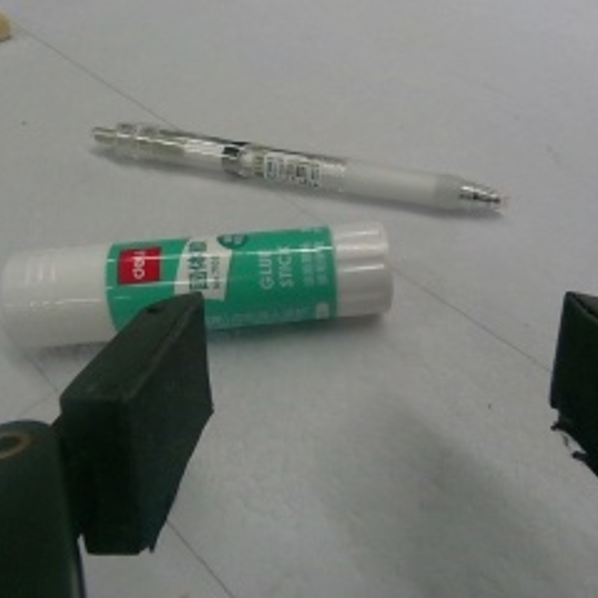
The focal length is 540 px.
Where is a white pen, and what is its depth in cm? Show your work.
Pixel: (355, 178)
Opposite edges: (92, 134), (500, 202)
Size in the image = √((500 − 92)² + (202 − 134)²) = 414 px
Real size ≈ 14.8 cm
Distance from the camera = focal length × real size ÷ size in the image = 540 × 14.8 ÷ 414 = 19.3 cm
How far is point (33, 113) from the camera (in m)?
0.219
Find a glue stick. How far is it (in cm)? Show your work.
Pixel: (272, 277)
Opposite edges: (2, 302), (387, 265)
Size in the image = √((387 − 2)² + (302 − 265)²) = 387 px
Real size ≈ 9.6 cm
Distance from the camera = focal length × real size ÷ size in the image = 540 × 9.6 ÷ 387 = 13.4 cm
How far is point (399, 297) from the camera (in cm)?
16.0
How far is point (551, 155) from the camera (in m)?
0.202
